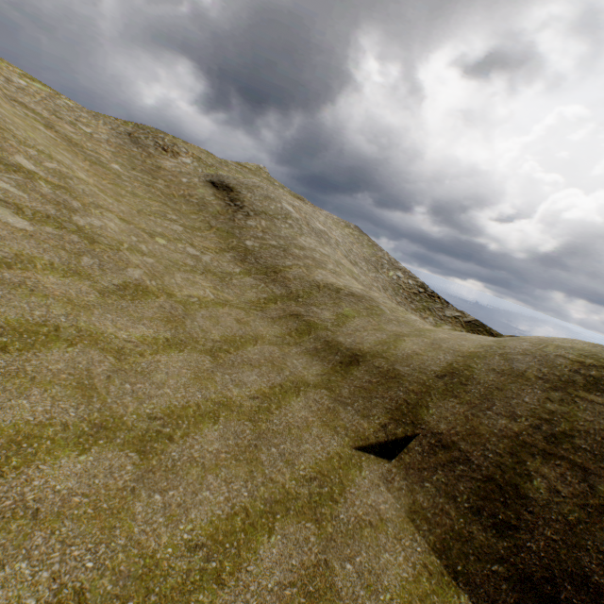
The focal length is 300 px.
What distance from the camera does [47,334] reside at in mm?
7914

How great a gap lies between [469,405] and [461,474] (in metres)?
2.51

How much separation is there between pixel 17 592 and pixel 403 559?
7.04 m

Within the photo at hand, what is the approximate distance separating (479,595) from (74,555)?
8.01 m

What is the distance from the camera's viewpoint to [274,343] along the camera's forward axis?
1299cm

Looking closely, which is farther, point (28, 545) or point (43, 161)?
point (43, 161)

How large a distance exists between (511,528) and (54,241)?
53.8 ft

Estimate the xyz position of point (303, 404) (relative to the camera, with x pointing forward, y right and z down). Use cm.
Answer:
(1012, 5, 343)

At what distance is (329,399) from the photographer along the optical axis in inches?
409

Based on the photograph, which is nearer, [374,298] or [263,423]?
[263,423]

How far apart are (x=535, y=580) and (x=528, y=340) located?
9.98 meters

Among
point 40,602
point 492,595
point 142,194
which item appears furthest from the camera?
point 142,194

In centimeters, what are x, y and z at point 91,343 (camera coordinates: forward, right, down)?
(852, -595, 116)

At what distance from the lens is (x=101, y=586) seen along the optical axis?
190 inches

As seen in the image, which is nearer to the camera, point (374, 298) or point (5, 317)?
point (5, 317)

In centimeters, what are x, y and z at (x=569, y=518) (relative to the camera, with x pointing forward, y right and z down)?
(731, 647, 524)

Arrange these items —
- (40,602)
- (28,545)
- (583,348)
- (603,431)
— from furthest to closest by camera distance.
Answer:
1. (583,348)
2. (603,431)
3. (28,545)
4. (40,602)

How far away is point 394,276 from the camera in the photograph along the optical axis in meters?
39.2

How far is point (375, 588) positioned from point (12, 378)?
29.1 ft

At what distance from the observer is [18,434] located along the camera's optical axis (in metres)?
5.84

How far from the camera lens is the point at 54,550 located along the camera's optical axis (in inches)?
191

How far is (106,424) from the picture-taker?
6996 millimetres

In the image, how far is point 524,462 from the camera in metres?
8.40
